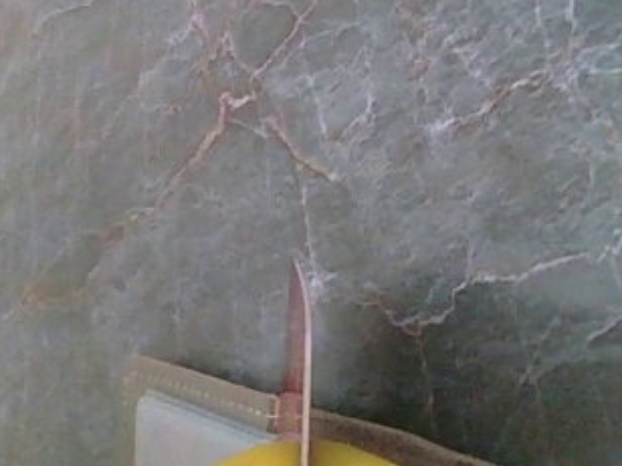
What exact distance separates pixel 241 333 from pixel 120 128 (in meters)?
0.086

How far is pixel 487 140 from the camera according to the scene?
119mm

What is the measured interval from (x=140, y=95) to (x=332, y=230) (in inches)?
3.64

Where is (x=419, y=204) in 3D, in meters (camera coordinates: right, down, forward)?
(0.018, -0.005, 0.129)

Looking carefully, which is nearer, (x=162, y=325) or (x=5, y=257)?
(x=162, y=325)

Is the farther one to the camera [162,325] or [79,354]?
[79,354]

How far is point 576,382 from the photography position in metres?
0.104

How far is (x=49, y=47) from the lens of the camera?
0.904ft

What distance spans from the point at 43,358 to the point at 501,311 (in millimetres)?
178

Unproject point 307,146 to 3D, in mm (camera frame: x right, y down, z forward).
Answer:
(-1, -17, 153)

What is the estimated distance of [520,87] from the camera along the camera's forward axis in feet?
0.377

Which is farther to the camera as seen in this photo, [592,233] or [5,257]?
[5,257]

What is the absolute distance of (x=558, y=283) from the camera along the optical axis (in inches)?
4.24

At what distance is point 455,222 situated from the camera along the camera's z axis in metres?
0.123

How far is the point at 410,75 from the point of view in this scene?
0.435ft

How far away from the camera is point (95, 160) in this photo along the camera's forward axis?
0.764 feet

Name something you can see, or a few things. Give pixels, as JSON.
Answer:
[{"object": "card", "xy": [299, 323]}]

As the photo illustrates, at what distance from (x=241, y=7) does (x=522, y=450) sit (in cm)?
11.5
